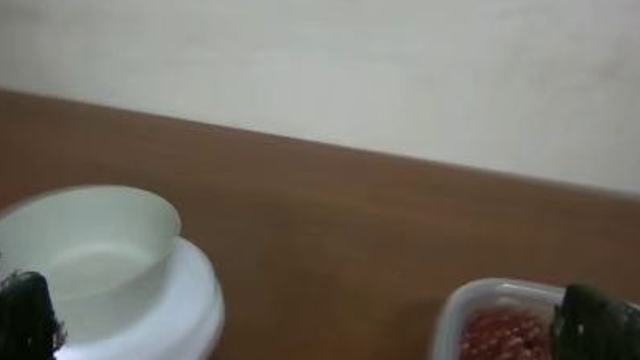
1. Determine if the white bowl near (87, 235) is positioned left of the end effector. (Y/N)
Y
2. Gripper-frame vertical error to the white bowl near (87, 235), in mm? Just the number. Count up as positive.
-167
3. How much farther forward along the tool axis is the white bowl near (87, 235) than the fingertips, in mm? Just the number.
234
